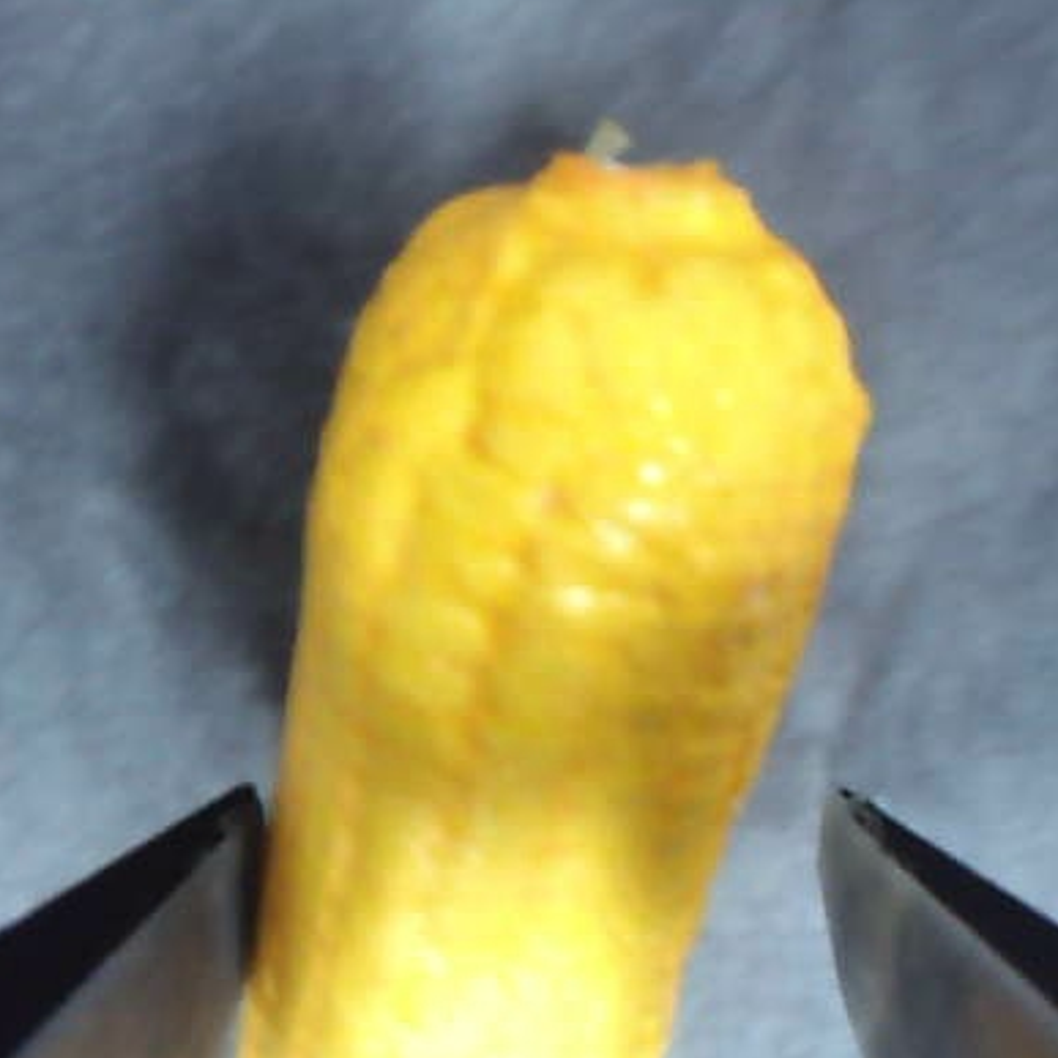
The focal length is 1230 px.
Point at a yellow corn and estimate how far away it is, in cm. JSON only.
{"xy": [600, 422], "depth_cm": 8.9}
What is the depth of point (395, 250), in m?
0.127
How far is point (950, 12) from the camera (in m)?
0.116
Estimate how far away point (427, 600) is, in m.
0.094
